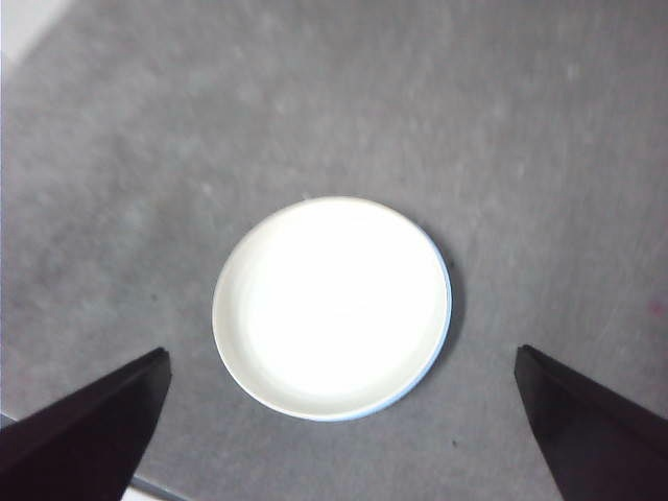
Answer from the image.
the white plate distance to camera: 43 cm
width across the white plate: 21 cm
